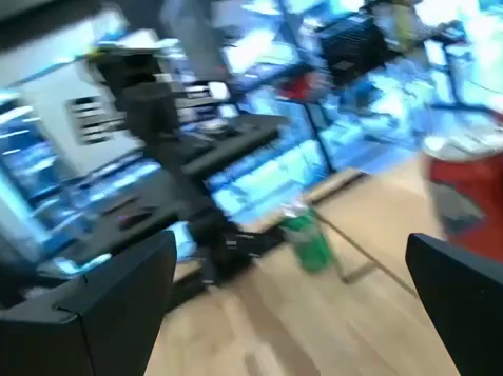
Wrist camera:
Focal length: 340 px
A grasp on the green can at x=300, y=224 requires a jaw opening of about 6.0 cm.
Looking at the green can at x=300, y=224 and the red can at x=470, y=179, what sits nearer the lens is the red can.
From the green can at x=300, y=224 to the red can at x=470, y=179 it is 36.1 cm.
